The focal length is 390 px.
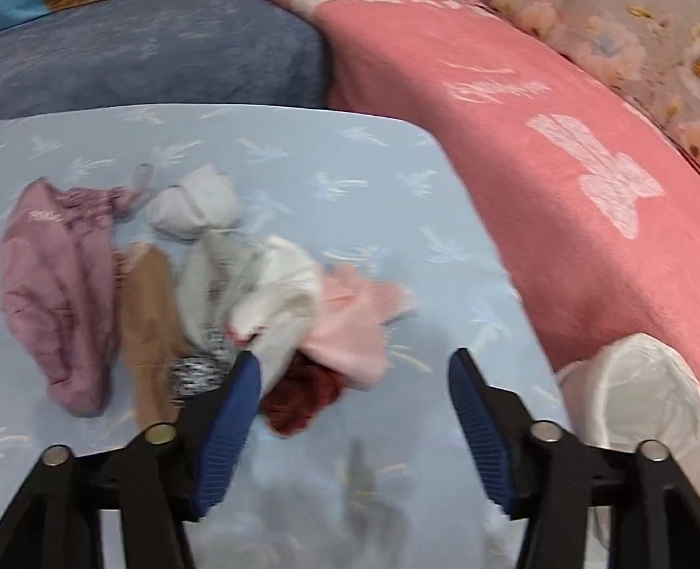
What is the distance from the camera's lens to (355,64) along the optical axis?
0.58m

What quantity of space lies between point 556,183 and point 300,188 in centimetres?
29.9

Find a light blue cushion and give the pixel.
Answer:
[52,443]

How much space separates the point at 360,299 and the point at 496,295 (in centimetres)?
14.7

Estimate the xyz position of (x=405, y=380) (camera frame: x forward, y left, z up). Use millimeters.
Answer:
(271, -39, -69)

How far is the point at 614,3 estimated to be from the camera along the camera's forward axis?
61.1 centimetres

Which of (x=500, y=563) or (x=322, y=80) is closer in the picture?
(x=500, y=563)

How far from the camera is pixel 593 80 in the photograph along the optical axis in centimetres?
75.4

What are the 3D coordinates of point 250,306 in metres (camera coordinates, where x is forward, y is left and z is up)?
(0.214, 0.056, -0.012)

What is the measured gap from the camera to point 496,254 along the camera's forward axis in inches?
14.66

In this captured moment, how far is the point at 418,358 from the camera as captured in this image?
0.932 ft

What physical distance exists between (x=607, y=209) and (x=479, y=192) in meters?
0.17

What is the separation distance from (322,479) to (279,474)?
0.087ft

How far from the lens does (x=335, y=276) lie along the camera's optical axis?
0.927ft

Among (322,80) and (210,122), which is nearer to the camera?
(210,122)

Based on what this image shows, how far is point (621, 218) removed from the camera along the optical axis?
15.72 inches

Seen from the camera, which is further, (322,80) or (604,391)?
(322,80)

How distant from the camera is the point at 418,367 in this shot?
0.28 metres
